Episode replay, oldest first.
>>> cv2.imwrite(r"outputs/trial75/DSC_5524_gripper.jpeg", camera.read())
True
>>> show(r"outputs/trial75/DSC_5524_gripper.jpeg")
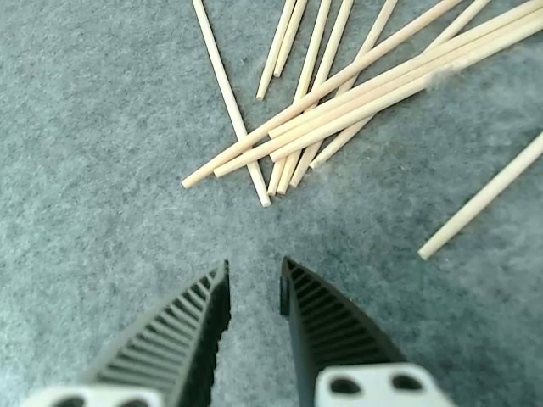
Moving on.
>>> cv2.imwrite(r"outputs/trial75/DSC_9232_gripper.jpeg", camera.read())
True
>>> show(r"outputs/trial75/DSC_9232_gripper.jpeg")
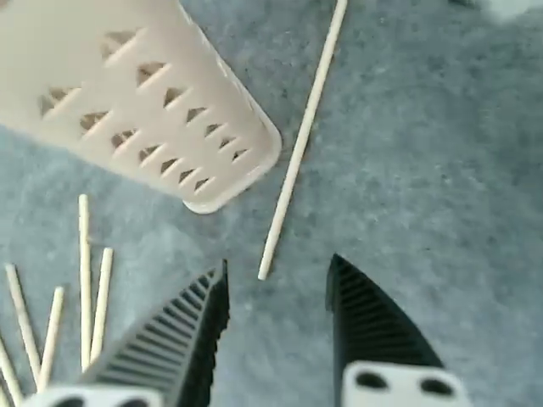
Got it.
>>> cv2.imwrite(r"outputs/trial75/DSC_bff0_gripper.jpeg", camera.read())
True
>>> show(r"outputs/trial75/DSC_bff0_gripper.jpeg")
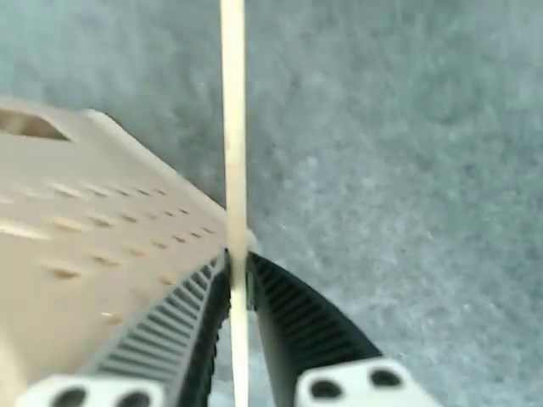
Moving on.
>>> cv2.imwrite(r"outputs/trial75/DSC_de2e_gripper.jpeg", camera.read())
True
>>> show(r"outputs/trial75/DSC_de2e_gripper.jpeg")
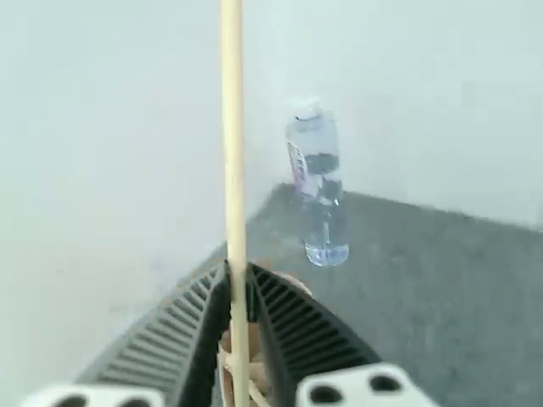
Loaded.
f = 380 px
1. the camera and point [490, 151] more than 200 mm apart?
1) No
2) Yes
2)
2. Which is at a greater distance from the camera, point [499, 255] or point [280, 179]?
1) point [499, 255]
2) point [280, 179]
2)
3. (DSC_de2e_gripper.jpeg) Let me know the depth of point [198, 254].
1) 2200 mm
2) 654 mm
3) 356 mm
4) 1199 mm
2)
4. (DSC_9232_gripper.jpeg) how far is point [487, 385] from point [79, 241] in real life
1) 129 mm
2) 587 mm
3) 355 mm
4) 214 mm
4)
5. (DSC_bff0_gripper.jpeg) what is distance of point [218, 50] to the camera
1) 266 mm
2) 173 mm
2)
